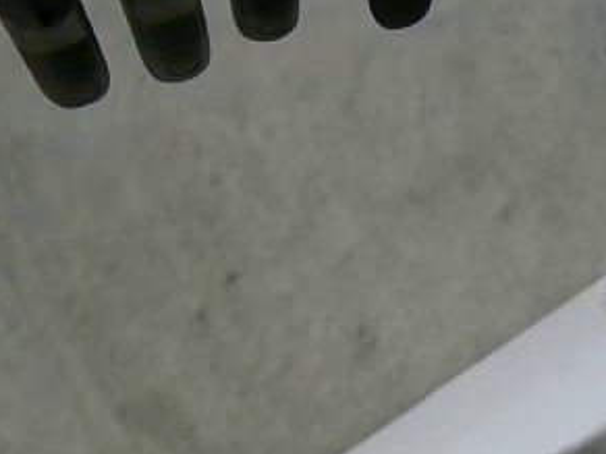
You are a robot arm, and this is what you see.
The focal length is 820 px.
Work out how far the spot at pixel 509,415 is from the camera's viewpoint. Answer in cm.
49.5

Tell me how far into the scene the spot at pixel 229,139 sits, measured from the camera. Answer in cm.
67.3

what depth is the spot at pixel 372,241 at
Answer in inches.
27.3

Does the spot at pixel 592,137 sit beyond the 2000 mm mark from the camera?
No

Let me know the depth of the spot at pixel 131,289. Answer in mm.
623

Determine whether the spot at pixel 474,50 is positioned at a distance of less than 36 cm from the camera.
No

